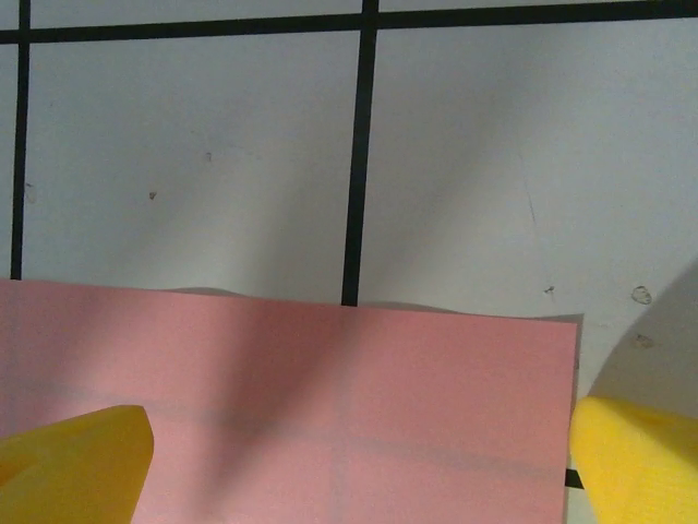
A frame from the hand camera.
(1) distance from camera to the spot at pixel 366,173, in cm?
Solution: Somewhere near 10.1 cm.
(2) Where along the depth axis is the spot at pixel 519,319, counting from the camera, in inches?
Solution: 3.7 in, roughly.
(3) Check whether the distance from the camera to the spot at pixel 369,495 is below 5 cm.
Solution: Nope.
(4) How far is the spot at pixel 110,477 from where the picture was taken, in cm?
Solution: 8.0 cm, roughly.
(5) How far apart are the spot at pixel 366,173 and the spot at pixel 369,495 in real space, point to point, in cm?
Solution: Just about 7.7 cm.
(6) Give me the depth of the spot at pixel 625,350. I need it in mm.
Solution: Around 91 mm.
